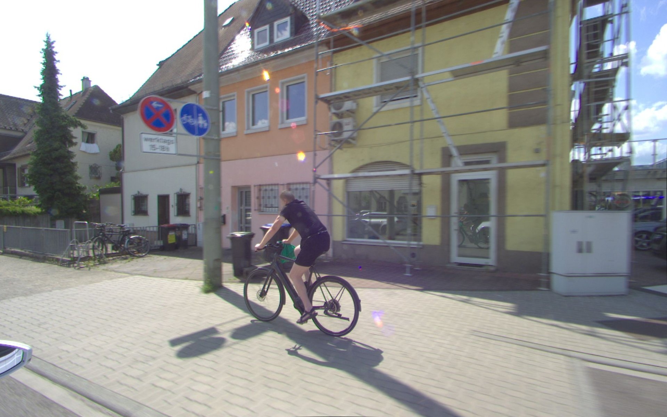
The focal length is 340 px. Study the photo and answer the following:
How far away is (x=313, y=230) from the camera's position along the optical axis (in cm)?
406

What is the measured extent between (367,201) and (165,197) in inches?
368

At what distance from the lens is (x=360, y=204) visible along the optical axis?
11.7 meters

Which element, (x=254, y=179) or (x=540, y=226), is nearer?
(x=540, y=226)

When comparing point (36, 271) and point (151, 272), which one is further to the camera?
point (36, 271)

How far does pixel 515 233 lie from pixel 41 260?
13.5 meters

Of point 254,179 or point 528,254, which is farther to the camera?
point 254,179

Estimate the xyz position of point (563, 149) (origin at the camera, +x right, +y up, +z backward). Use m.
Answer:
(4.81, 1.31, -7.14)

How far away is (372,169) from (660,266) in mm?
7700

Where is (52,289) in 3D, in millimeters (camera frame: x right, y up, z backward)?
(-5673, -1445, -6871)

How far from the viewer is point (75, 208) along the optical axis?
1769cm

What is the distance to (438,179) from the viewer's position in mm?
8537

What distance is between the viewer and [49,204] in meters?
16.8

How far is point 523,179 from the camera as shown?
24.7 feet

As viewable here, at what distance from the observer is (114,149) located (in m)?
26.5

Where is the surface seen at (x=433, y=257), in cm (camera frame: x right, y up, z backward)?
(252, -103, -860)

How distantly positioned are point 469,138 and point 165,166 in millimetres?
12578

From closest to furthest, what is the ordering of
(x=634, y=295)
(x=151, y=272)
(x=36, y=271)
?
(x=634, y=295)
(x=151, y=272)
(x=36, y=271)

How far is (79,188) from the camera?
17896mm

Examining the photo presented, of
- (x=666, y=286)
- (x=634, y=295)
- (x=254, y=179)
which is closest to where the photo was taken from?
(x=634, y=295)

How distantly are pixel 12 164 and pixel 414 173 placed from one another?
30.4m

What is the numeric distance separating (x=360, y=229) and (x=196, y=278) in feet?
19.3

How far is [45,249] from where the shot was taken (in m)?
11.0
